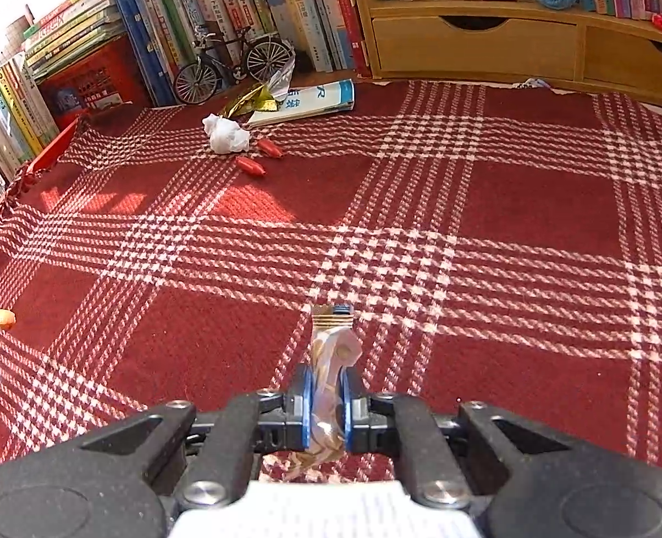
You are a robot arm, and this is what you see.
How much more distant from the viewpoint is the point at column 171, row 334 than the point at column 525, row 292 in cm? Number only.
4.0
Find the distance between the point at column 423, row 98 and the camera. Measure in cm. Number only.
39.7
The point at column 423, row 98 from the point at column 456, row 391, distance in cm? Number only.
31.4
